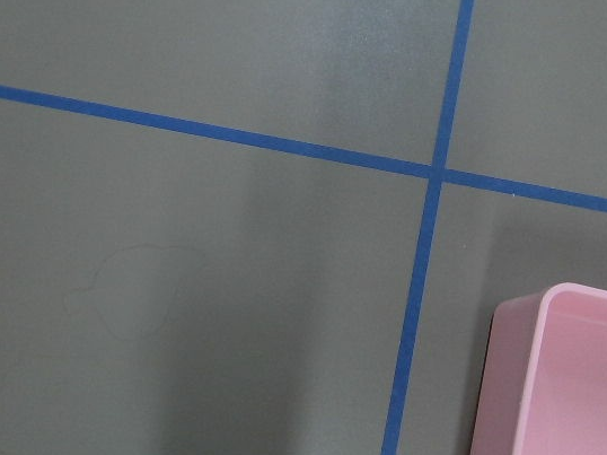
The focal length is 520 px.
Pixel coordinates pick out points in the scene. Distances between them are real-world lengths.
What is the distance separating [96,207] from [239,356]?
15.4 cm

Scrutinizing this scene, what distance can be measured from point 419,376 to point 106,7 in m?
0.369

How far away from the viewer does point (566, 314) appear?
36.1 centimetres

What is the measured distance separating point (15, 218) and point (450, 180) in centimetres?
32.6

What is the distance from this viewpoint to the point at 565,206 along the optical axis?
37.6cm

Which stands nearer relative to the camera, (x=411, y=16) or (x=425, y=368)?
(x=425, y=368)

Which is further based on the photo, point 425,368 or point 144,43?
point 144,43

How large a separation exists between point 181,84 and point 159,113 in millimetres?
28

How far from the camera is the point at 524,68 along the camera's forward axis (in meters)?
0.390

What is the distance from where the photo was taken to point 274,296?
37.7cm

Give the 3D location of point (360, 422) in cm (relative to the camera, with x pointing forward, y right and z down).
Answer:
(36.3, 3.9, 13.4)

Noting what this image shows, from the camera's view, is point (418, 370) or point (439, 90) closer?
point (418, 370)

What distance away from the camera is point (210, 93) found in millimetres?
398

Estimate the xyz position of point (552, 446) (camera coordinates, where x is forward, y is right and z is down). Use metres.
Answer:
(0.354, 0.168, 0.147)

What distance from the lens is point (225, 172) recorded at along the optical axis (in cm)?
39.0

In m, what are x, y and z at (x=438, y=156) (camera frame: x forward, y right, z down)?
(0.385, 0.100, -0.053)

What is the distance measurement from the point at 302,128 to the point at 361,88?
54mm

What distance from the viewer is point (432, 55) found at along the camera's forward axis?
0.395 m

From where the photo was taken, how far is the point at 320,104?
0.393 m

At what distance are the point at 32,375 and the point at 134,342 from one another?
77mm

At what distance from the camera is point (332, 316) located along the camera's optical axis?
1.224 feet
